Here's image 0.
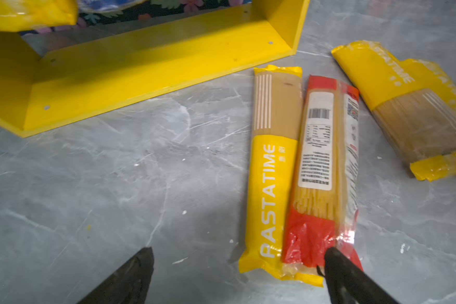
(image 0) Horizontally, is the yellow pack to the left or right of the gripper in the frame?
Left.
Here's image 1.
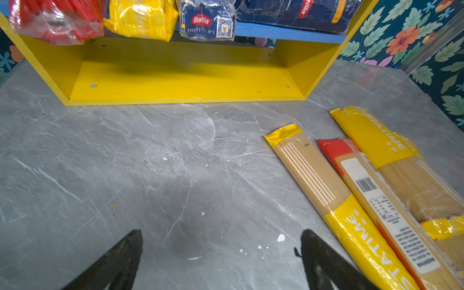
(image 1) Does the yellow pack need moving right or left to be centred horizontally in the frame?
Right.
